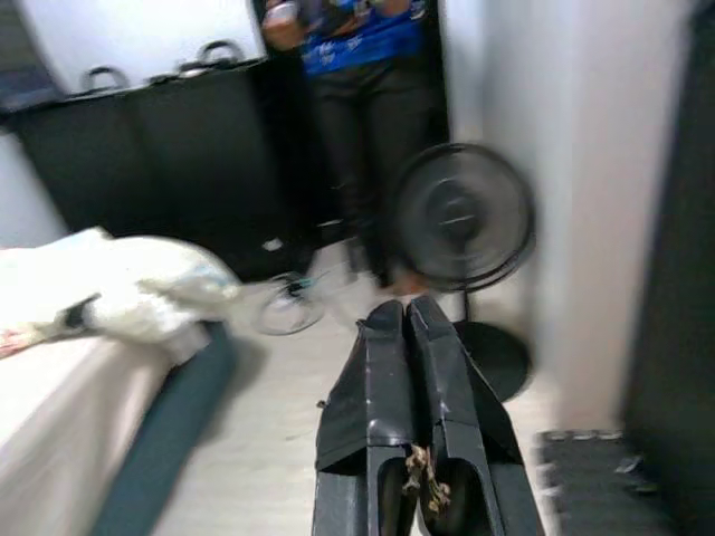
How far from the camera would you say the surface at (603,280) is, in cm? Depth: 81.1 cm.
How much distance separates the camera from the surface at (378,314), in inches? Roughly 3.5 in from the viewpoint.
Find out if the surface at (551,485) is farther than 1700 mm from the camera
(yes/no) no
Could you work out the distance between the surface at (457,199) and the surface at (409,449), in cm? 101.9 cm
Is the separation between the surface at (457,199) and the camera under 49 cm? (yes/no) no
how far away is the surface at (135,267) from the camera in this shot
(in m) Looks like 1.015 m.
